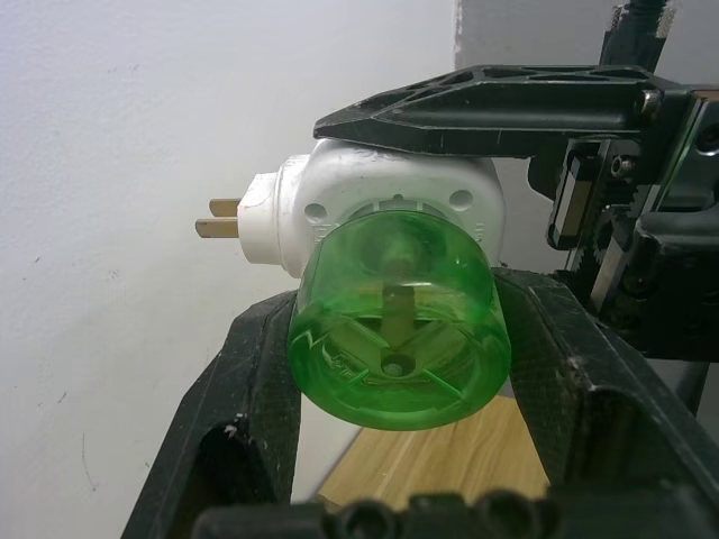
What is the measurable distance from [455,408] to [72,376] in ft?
0.59

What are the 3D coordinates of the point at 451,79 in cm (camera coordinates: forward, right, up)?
(9.6, 2.1, 4.2)

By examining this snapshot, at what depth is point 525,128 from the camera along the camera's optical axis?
0.09 meters

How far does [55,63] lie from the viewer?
0.554ft

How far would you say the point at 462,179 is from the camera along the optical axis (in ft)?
0.31

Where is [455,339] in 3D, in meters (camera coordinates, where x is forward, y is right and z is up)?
(0.076, 0.017, -0.012)

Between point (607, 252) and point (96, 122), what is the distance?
198 mm

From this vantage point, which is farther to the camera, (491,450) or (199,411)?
(491,450)

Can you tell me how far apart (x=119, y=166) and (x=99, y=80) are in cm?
3.6

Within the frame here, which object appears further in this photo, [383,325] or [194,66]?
[194,66]

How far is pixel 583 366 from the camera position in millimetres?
64

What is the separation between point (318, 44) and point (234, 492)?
12.96 inches

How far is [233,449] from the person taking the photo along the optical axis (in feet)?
0.20

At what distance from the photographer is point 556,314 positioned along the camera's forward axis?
79 millimetres

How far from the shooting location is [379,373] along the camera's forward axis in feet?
0.27

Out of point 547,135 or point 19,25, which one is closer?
point 547,135

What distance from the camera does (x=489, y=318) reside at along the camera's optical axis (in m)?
0.07

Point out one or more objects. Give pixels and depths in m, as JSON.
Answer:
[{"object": "translucent green bottle", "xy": [393, 338], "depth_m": 0.076}]
